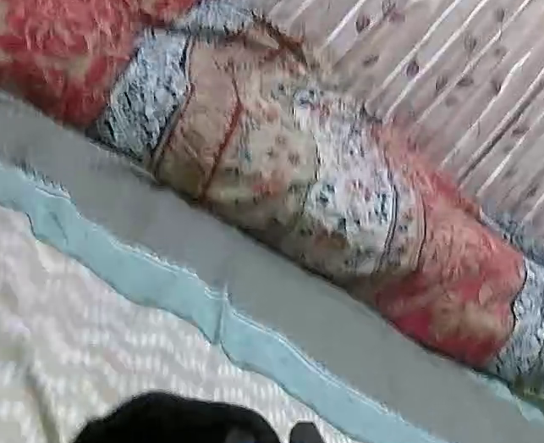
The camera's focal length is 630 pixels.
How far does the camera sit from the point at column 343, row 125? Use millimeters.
951 mm.
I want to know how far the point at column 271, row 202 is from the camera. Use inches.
28.7 in.
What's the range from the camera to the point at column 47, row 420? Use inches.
11.5 in.
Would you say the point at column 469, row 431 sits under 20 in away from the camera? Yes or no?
No.
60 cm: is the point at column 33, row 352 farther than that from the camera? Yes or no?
No.
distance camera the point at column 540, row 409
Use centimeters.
89.8 cm.
